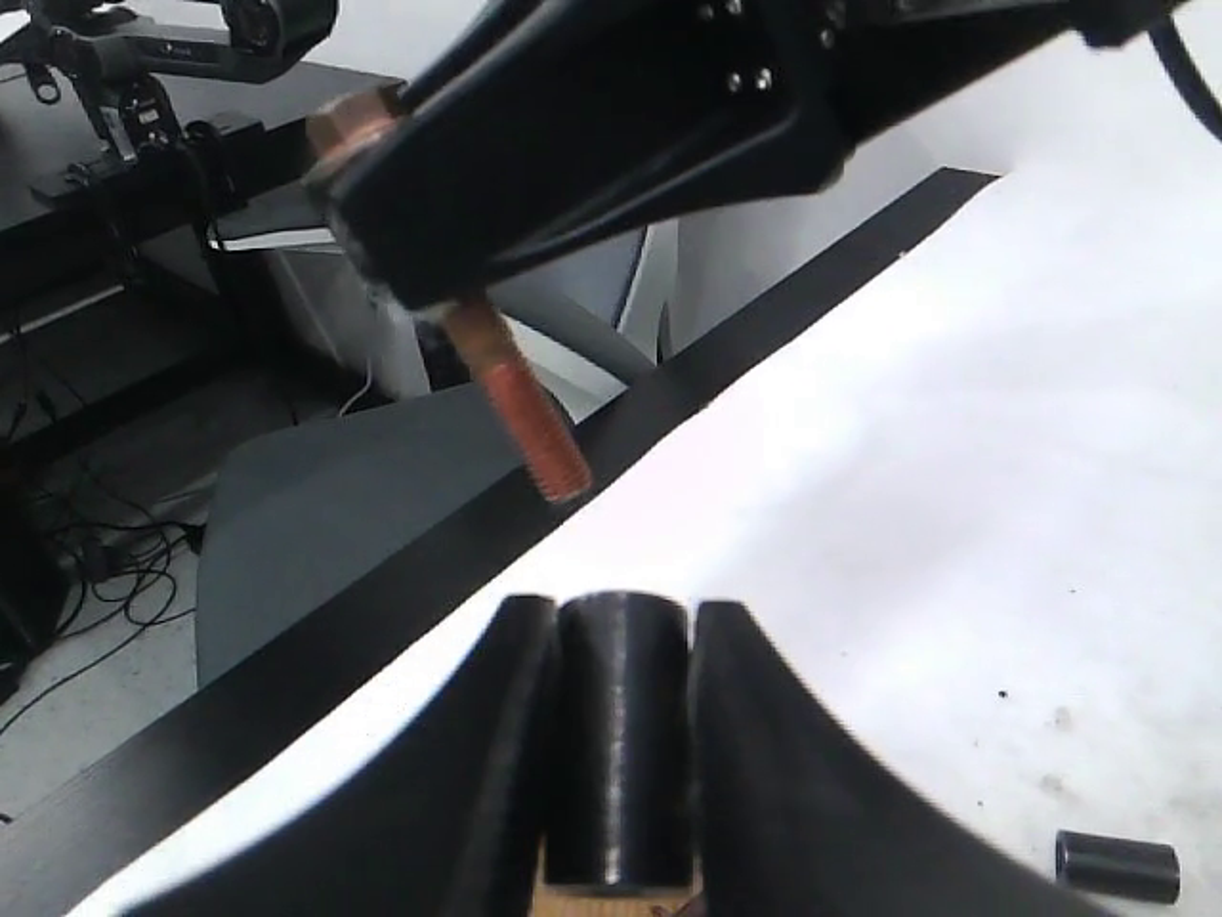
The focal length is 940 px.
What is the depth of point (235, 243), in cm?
101.9
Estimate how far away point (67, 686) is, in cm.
132.5
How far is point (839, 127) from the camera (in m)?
0.140
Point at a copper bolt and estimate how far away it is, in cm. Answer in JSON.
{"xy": [478, 329], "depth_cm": 14.8}
